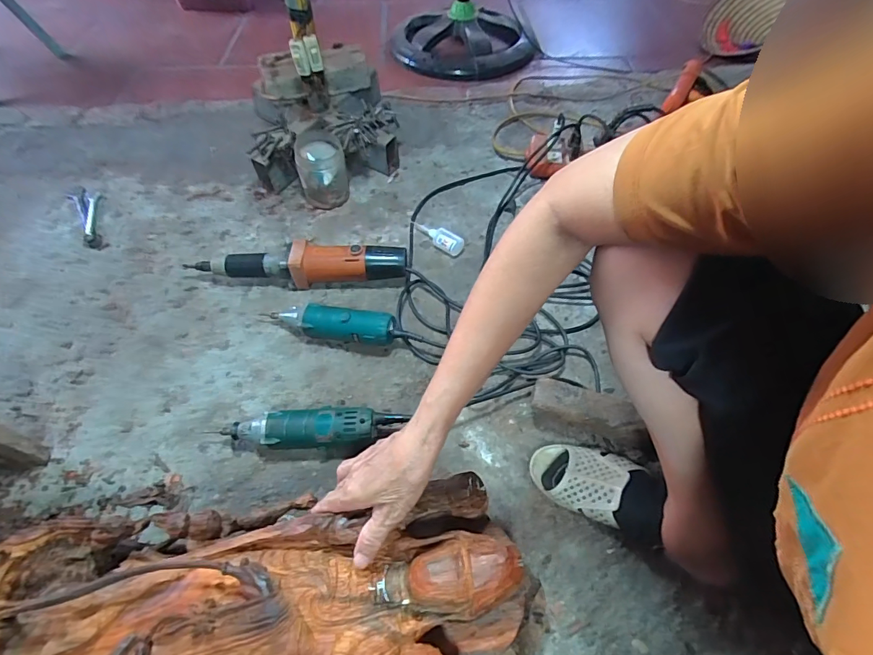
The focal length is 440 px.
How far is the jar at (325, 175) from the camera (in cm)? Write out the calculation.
Opposite edges: (314, 130), (328, 210)
True span ≈ 16.3 cm
Span in pixels = √((328 - 314)² + (210 - 130)²) = 81 px
Distance from the camera = focal length × true span / span in pixels = 440 × 16.3 / 81 = 88.5 cm
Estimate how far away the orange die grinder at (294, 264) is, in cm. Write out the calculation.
Opposite edges: (182, 265), (407, 264)
True span ≈ 39.4 cm
Span in pixels = √((407 - 182)² + (265 - 264)²) = 225 px
Distance from the camera = focal length × true span / span in pixels = 440 × 39.4 / 225 = 77.0 cm
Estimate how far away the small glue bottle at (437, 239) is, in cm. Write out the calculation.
Opposite edges: (414, 223), (462, 251)
True span ≈ 10.5 cm
Span in pixels = √((462 - 414)² + (251 - 223)²) = 56 px
Distance from the camera = focal length × true span / span in pixels = 440 × 10.5 / 56 = 82.5 cm
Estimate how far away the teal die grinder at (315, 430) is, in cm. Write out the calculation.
Opposite edges: (220, 433), (409, 420)
True span ≈ 26.1 cm
Span in pixels = √((409 - 220)² + (433 - 420)²) = 189 px
Distance from the camera = focal length × true span / span in pixels = 440 × 26.1 / 189 = 60.8 cm
